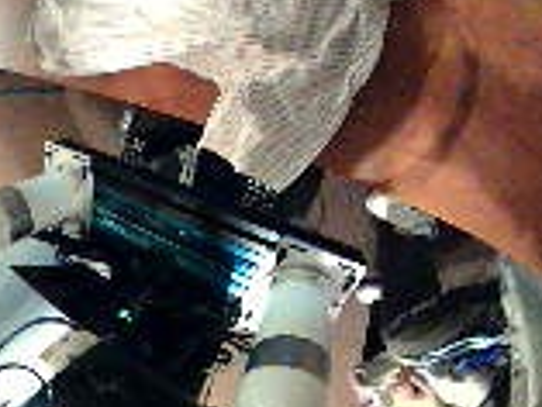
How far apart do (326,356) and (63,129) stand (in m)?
1.553

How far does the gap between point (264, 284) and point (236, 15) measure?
35.4cm

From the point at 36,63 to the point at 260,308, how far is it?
551 mm

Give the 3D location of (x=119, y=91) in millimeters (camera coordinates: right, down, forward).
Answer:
(-186, -145, 273)

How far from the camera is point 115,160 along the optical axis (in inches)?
15.33

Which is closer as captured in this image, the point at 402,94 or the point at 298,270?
the point at 402,94

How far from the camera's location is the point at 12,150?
1200 millimetres

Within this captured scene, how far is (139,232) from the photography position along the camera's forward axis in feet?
1.355

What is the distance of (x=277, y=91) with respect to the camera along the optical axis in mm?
248

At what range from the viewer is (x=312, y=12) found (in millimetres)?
215

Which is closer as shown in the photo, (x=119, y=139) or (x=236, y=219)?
(x=236, y=219)

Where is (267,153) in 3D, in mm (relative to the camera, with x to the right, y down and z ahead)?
(-2, -51, 274)

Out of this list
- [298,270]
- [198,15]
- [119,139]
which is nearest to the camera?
[198,15]

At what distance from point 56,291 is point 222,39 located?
43.7cm

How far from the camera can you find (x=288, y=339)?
0.906 feet

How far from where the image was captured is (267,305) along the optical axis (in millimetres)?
357

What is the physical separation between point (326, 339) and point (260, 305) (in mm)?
139

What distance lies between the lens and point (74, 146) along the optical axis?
37.8 centimetres

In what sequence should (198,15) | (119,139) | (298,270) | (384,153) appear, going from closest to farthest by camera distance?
1. (198,15)
2. (384,153)
3. (298,270)
4. (119,139)

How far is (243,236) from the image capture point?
39.2 cm

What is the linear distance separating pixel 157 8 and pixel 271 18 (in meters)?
0.129

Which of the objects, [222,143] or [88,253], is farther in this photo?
[88,253]

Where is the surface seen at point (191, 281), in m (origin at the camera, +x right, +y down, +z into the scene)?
(-0.129, 0.137, 0.432)
